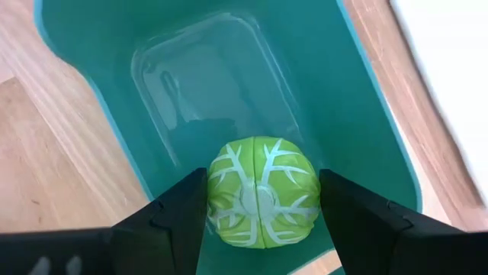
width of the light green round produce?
1.6 inches.
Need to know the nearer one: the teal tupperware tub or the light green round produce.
The light green round produce.
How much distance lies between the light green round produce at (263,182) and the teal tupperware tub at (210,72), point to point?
3.1 inches.
